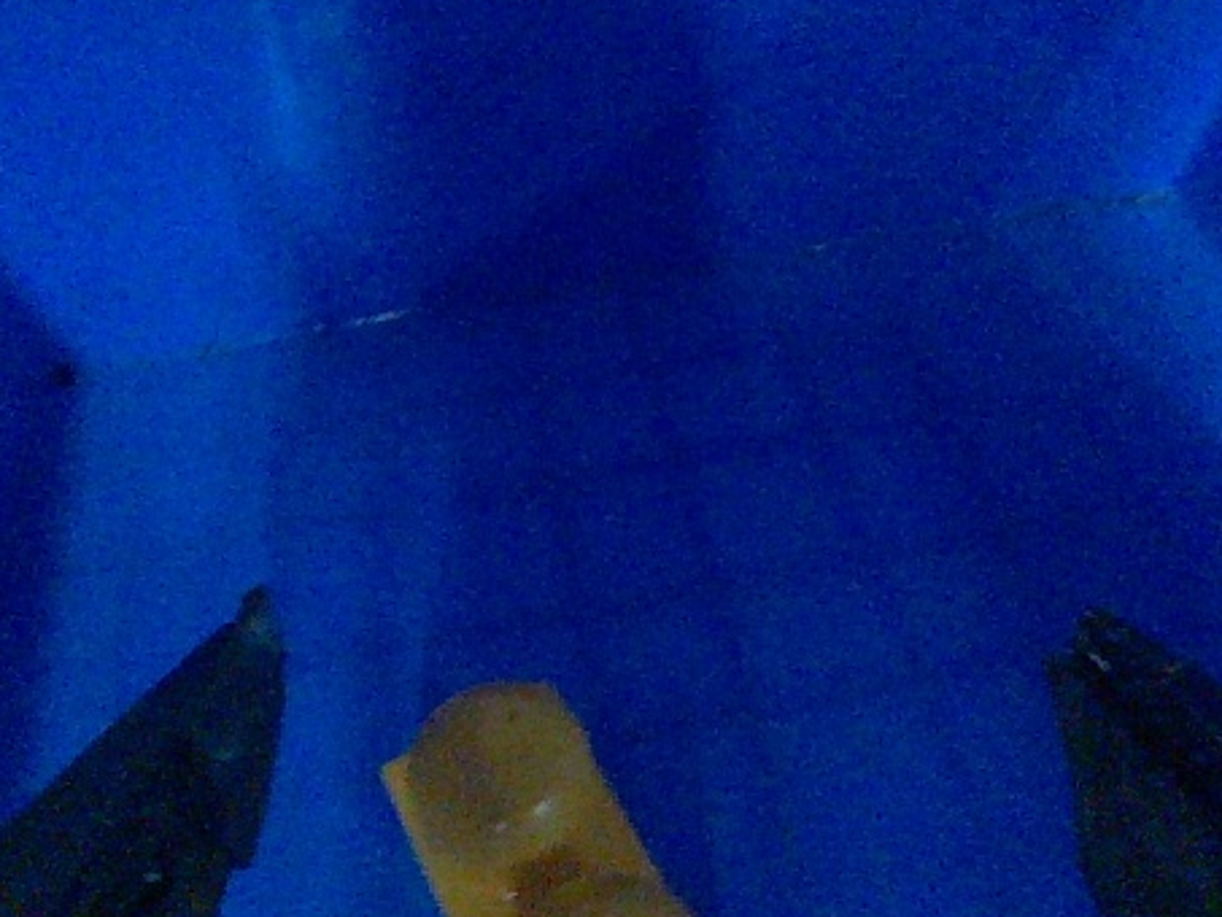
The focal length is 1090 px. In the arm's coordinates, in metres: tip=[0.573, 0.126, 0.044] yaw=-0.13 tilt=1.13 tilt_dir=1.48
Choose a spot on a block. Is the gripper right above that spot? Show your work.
Block: pixel (554, 885)
Spot straight below the gripper: (668, 846)
Offset right in the picture ≈ -0.016 m
Offset up in the picture ≈ -0.007 m
Picture right, in the arm's axes = (cos(yaw), sin(yaw)) = (cos(-0.13), sin(-0.13)) = (0.992, -0.130)
Picture up, in the arm's axes = (-sin(yaw), cos(yaw)) = (0.130, 0.992)
Move = offset right × picture right + offset up × picture up = -0.016 × (0.992, -0.130) + (-0.007) × (0.130, 0.992) = (-0.017, -0.005) m
Target = tip + move = (0.573, 0.126) + (-0.017, -0.005) = (0.556, 0.121) m
Distance to move = √((-0.017)² + (-0.005)²) = 0.018 m
Lined up (within 0.02 m)? 0.018 < 0.02, so yes
